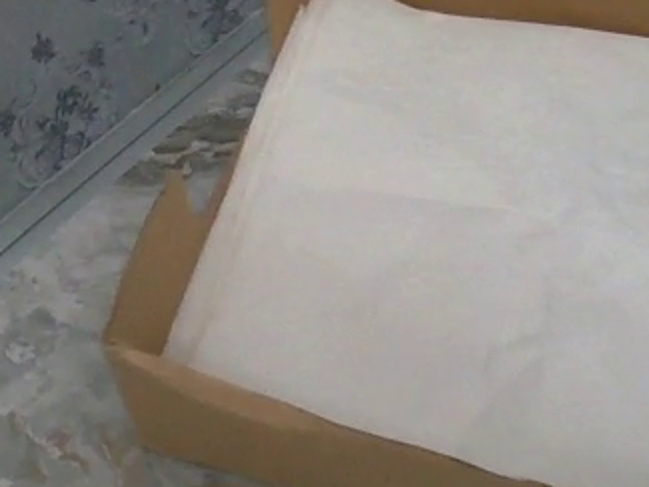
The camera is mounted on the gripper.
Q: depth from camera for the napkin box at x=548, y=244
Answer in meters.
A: 0.252 m
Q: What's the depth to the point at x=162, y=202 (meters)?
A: 0.212 m
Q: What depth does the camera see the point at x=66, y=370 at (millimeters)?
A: 242 mm
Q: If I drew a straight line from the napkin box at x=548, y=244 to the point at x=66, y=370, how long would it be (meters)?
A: 0.157 m
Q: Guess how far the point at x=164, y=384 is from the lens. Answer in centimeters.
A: 18.1 cm
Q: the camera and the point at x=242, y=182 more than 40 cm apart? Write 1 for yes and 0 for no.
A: 0
